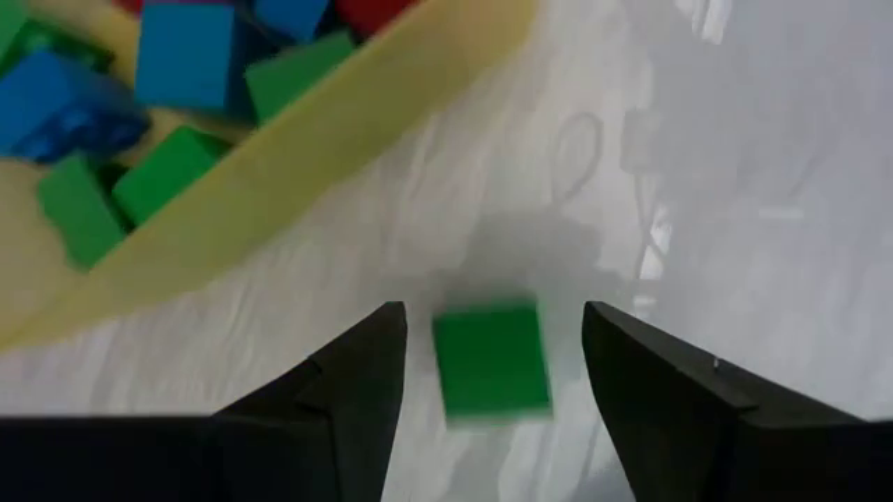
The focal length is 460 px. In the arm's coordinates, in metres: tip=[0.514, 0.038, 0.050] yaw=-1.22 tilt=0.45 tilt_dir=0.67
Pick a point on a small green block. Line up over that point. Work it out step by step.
Small green block: pixel (487, 359)
Going straight down, the gripper lands at: (492, 322)
Error right in the picture: about -0.001 m
Error up in the picture: about -0.010 m
Picture right, in the arm's axes = (cos(yaw), sin(yaw)) = (cos(-1.22), sin(-1.22)) = (0.344, -0.939)
Picture up, in the arm's axes = (-sin(yaw), cos(yaw)) = (0.939, 0.344)
Move = error right * picture right + error up * picture up = -0.001 * (0.344, -0.939) + (-0.010) * (0.939, 0.344) = (-0.010, -0.003) m
New position = tip + move = (0.514, 0.038) + (-0.010, -0.003) = (0.504, 0.035) m
Distance to move = sqrt((-0.010)^2 + (-0.003)^2) = 0.010 m
Lined up before the move (within 0.02 m)? 0.010 < 0.02, so yes
